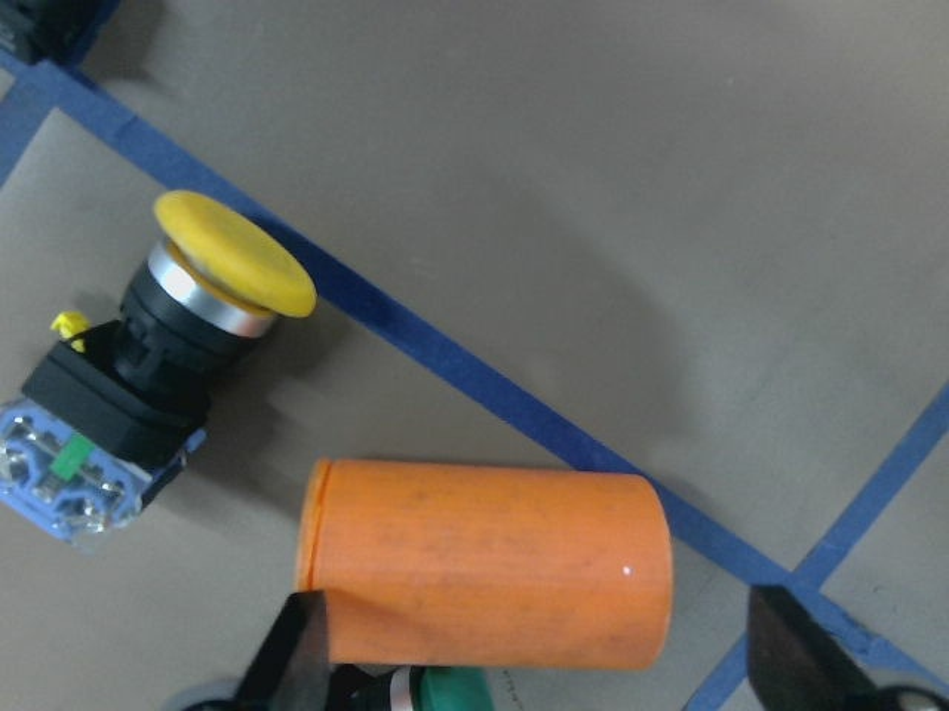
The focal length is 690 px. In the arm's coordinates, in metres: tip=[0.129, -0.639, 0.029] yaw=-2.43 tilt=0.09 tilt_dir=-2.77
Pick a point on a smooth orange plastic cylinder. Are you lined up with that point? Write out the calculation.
Smooth orange plastic cylinder: pixel (482, 563)
Going straight down, the gripper lands at: (531, 604)
Error right in the image ~ -0.012 m
Error up in the image ~ 0.015 m
Image right, in the arm's axes = (cos(yaw), sin(yaw)) = (cos(-2.43), sin(-2.43)) = (-0.757, -0.653)
Image up, in the arm's axes = (-sin(yaw), cos(yaw)) = (0.653, -0.757)
Move = error right * image right + error up * image up = -0.012 * (-0.757, -0.653) + 0.015 * (0.653, -0.757) = (0.019, -0.004) m
Target = tip + move = (0.129, -0.639) + (0.019, -0.004) = (0.148, -0.643) m
Distance to move = sqrt(0.019**2 + (-0.004)**2) = 0.019 m
Lined up (within 0.02 m)? 0.019 < 0.02, so yes
